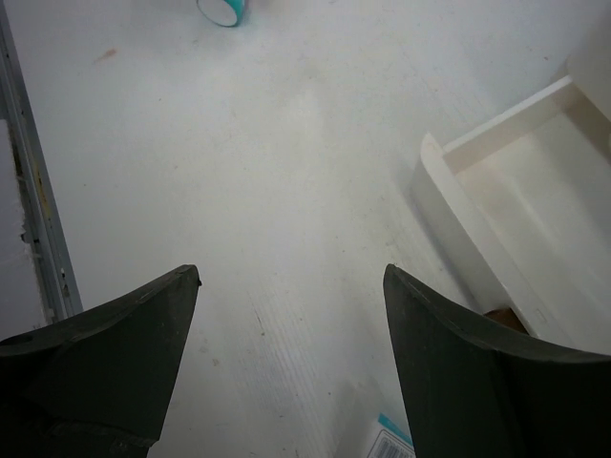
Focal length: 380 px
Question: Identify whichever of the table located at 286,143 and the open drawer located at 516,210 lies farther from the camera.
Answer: I'd go with the table.

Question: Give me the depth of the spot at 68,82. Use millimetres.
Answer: 418 millimeters or so.

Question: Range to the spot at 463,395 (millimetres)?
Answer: I'd estimate 78 millimeters.

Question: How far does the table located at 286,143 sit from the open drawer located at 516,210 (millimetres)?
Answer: About 207 millimeters, straight-line.

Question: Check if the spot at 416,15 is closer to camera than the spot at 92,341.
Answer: no

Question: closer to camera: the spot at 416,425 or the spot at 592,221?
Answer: The spot at 416,425.

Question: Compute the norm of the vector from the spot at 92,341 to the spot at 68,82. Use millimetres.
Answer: roughly 451 millimeters

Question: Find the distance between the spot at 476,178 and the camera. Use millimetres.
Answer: Estimated at 315 millimeters.

